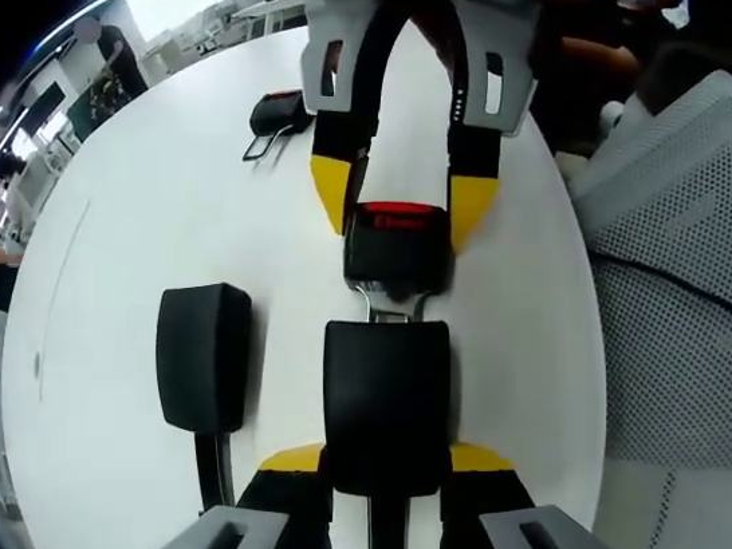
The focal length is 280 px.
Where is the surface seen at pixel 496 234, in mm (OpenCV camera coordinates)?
(77, -25, 157)

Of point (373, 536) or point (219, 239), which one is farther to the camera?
point (219, 239)

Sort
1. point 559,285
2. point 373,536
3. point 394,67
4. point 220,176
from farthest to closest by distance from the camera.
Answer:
point 394,67 → point 220,176 → point 559,285 → point 373,536

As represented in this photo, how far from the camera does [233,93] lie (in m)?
0.278

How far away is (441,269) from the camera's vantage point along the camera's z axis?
0.135 metres

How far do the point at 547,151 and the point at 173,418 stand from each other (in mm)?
316

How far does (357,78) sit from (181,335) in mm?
144

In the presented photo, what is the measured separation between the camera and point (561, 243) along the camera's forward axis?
5.96 inches

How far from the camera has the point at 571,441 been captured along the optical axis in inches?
4.06

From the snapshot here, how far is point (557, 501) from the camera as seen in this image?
0.089 m

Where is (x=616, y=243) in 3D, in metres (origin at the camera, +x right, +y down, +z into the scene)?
(0.169, -0.028, 0.139)

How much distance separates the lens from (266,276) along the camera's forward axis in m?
0.160

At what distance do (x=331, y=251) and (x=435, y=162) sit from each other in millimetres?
96

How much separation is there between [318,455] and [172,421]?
9.1 centimetres

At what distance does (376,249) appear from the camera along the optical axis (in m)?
0.134

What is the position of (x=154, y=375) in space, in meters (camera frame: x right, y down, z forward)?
(-0.142, 0.061, 0.142)

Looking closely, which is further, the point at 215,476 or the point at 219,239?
the point at 219,239

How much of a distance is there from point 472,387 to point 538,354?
0.136ft

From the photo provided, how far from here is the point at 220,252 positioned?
0.172 metres

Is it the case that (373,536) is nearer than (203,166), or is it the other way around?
(373,536)

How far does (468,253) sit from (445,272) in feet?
0.062

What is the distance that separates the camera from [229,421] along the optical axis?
11.4 cm

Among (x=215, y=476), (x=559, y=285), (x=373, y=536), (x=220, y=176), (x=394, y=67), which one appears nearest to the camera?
(x=373, y=536)
